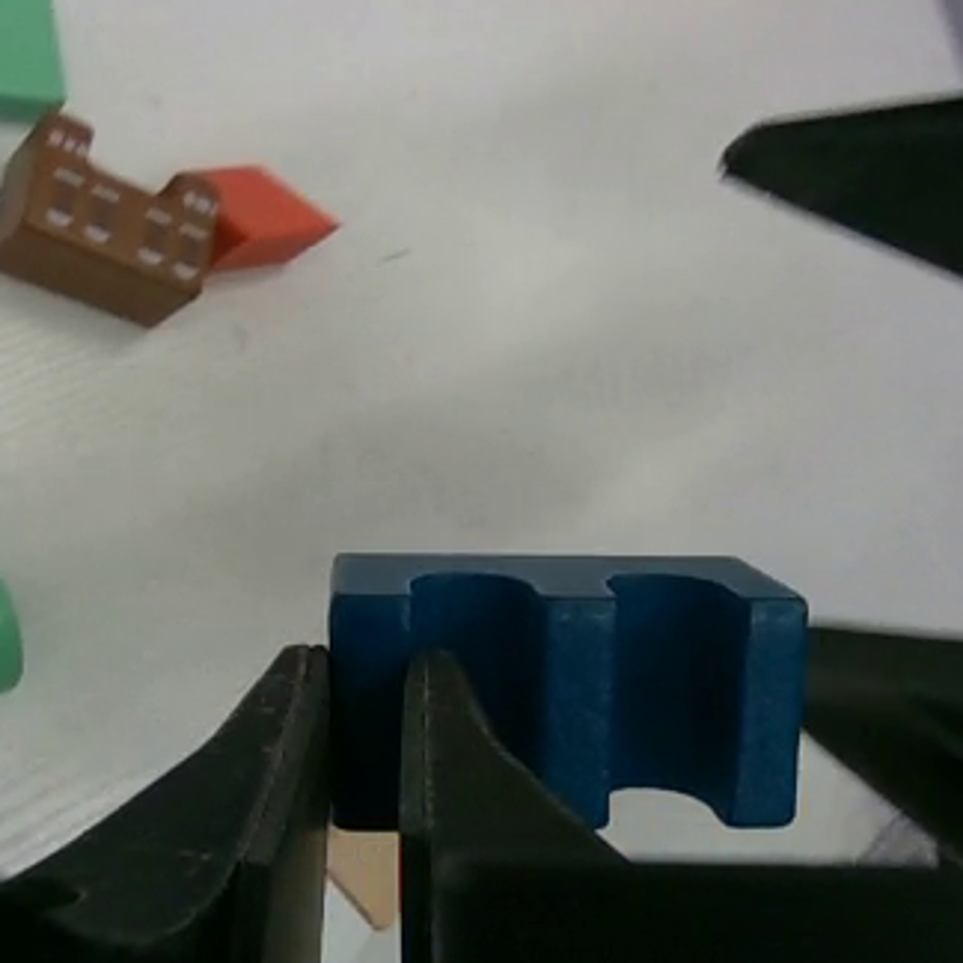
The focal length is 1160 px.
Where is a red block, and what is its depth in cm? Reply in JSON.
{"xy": [268, 227], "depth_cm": 30.0}
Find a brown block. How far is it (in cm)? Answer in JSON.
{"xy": [78, 233], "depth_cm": 26.1}
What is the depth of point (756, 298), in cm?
46.7
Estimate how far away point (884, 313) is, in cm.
52.3
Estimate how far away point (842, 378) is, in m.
0.495
